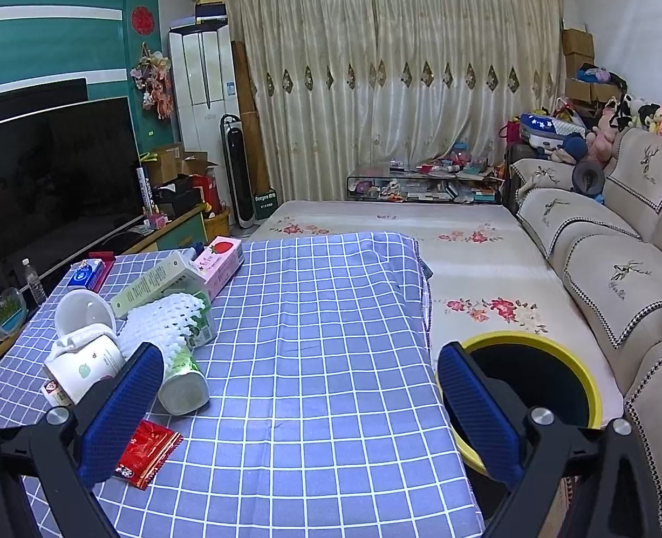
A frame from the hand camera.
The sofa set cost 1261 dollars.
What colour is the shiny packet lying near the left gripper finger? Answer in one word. Red
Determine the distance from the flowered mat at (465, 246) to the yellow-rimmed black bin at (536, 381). The distance is about 144cm.
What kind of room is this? It looks like a living room, with a sofa and a large television.
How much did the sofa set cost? The sofa set cost 1261 dollars.
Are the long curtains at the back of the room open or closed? The curtains are closed.
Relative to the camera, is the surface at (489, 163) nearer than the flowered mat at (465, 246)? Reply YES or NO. NO.
